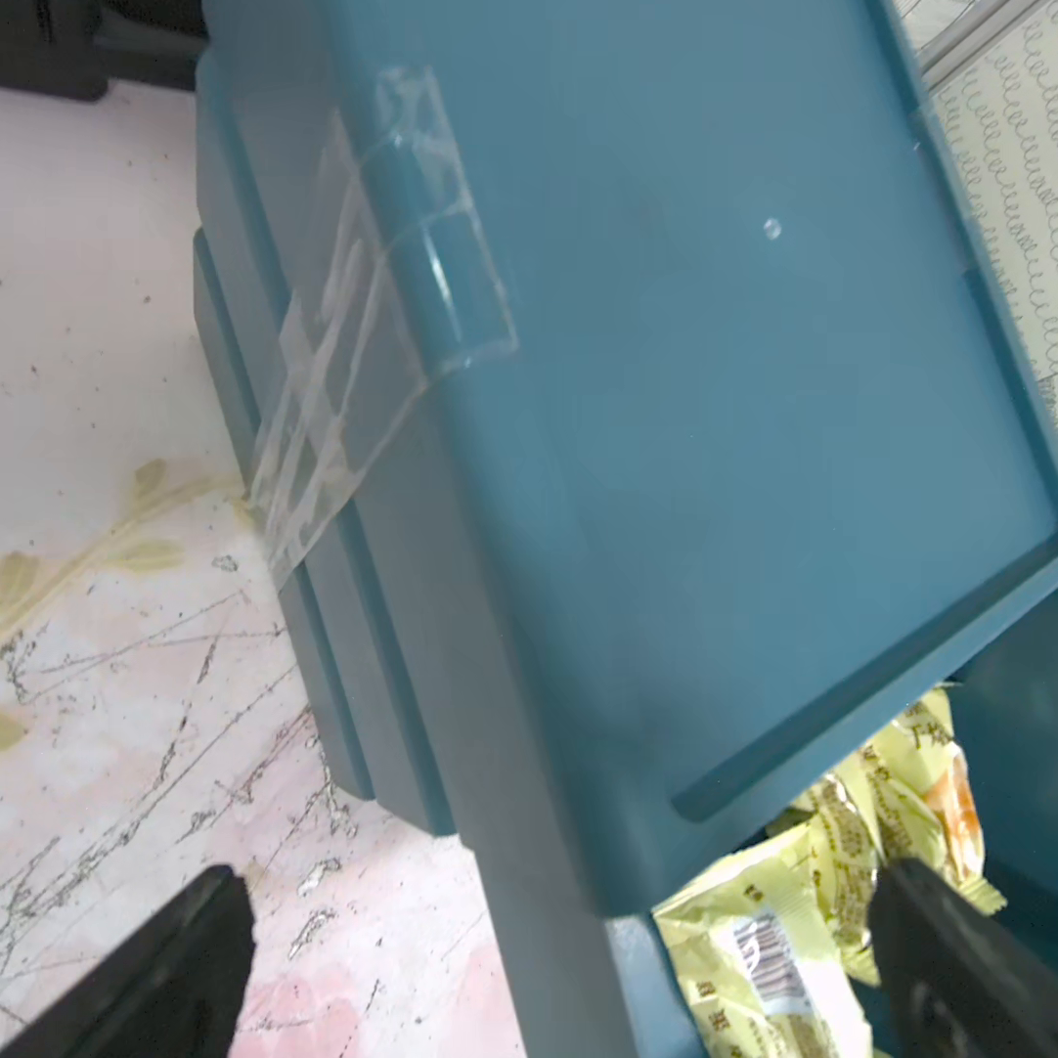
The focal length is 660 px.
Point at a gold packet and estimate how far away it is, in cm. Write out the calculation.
Location: (775, 1010)
Edge pixels: (697, 1024), (844, 975)
Size in pixels = sqrt((844 - 697)^2 + (1024 - 975)^2) = 155 px
Actual size ≈ 4.0 cm
Depth = focal length * actual size / size in pixels = 660 * 4.0 / 155 = 17.0 cm
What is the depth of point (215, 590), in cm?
27.9
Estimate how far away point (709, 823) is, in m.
0.10
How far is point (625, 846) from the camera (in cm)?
9.8
